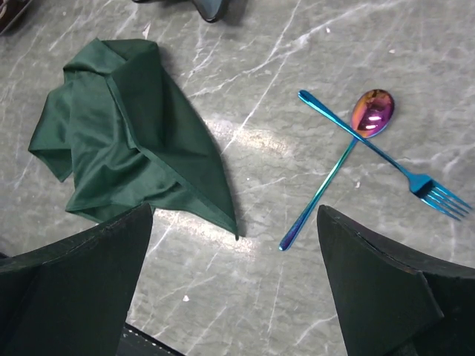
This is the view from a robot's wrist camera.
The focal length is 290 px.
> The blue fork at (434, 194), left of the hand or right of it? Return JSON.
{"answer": "right"}
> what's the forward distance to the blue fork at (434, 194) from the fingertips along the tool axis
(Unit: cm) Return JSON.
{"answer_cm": 9.8}
